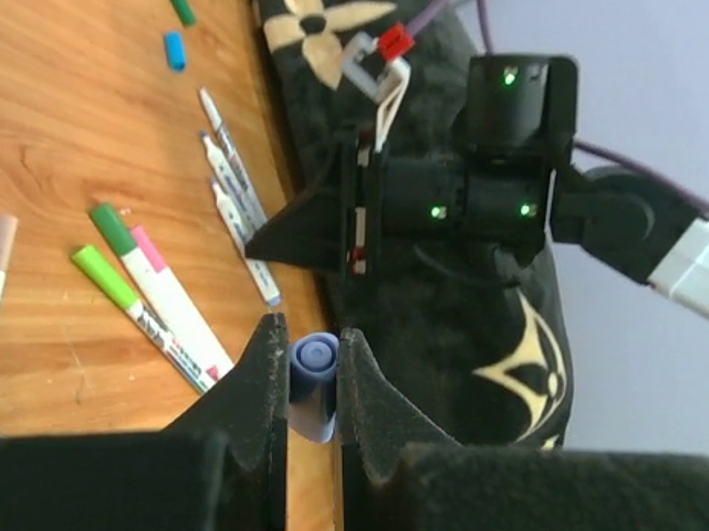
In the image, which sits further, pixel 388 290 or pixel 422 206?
pixel 388 290

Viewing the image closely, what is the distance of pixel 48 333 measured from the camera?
10.76 inches

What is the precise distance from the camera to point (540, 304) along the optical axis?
56.2 centimetres

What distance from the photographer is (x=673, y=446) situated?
75.0 cm

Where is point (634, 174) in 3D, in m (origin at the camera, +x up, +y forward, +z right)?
(0.056, 0.379, 0.174)

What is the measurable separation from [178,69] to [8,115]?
7.43 inches

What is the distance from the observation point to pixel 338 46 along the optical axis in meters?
0.59

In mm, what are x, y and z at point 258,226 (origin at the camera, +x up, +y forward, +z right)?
(32, 487, -79)

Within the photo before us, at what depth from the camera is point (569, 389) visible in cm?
63.0

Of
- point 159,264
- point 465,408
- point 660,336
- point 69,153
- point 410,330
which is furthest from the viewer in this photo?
point 660,336

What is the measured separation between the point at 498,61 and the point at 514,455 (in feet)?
1.24

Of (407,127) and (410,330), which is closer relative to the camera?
(410,330)

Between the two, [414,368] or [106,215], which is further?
[414,368]

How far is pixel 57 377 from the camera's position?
270mm

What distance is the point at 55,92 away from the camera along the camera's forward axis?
1.085 ft

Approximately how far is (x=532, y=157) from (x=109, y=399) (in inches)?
11.55

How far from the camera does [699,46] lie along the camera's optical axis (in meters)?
0.78

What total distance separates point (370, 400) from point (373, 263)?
324 millimetres

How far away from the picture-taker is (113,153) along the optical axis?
1.186ft

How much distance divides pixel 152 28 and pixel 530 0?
2.005ft

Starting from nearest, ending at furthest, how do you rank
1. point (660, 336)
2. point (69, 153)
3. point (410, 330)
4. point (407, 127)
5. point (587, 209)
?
point (69, 153), point (587, 209), point (410, 330), point (407, 127), point (660, 336)

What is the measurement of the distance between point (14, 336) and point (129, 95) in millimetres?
202

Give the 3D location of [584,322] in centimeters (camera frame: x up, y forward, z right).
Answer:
(-7.5, 80.0, 30.1)
